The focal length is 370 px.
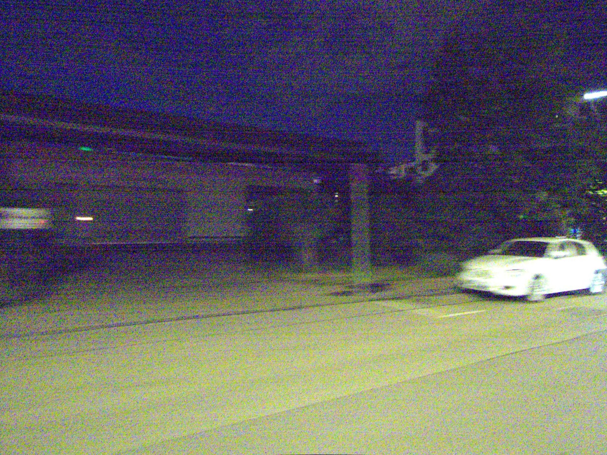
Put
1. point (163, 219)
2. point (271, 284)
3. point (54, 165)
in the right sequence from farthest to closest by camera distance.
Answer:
point (163, 219)
point (54, 165)
point (271, 284)

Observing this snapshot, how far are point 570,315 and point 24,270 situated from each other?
11080 mm

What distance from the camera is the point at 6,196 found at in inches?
332

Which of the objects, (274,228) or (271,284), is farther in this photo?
(274,228)

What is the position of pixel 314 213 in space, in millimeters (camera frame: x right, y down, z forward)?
(354, -402, 11361)

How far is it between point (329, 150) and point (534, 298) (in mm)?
12303

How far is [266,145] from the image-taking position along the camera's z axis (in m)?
16.8

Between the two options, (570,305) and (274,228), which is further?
(274,228)

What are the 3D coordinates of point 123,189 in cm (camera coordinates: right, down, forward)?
(-843, -173, 1806)

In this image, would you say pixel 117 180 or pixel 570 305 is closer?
pixel 570 305

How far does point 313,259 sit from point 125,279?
5.86m

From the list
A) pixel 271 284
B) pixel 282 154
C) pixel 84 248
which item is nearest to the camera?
pixel 271 284

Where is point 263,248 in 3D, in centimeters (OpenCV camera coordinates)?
(-138, 72, 1325)

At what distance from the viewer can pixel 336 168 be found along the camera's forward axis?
2523cm

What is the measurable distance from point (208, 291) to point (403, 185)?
56.3 ft

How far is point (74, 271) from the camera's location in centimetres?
1006

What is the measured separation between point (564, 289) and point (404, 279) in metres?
3.96

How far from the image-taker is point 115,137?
16.6 metres

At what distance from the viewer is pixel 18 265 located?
369 inches

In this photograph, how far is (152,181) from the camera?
18.2m

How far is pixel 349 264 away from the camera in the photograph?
40.7ft

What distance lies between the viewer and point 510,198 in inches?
525

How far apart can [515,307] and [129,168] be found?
1675cm
